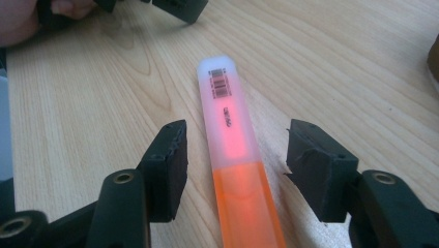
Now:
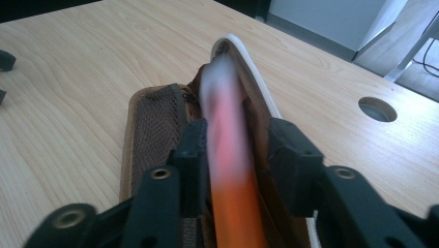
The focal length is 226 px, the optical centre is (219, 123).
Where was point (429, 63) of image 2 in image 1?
out of view
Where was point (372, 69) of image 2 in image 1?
out of view
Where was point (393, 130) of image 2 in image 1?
out of view
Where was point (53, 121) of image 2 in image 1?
[276, 43]
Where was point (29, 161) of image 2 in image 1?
[271, 97]
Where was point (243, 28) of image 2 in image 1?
out of view
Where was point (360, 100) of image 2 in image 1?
out of view
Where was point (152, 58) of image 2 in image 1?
out of view
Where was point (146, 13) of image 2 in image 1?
out of view
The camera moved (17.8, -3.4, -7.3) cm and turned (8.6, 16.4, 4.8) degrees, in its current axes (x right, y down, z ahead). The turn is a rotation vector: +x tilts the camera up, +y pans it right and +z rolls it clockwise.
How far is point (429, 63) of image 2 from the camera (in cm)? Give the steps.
Match in image 1: out of view, so can't triangulate
Depth by eye ≈ 156.1 cm
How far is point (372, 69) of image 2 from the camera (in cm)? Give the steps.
Match in image 1: out of view, so can't triangulate
Depth by eye ≈ 148.6 cm
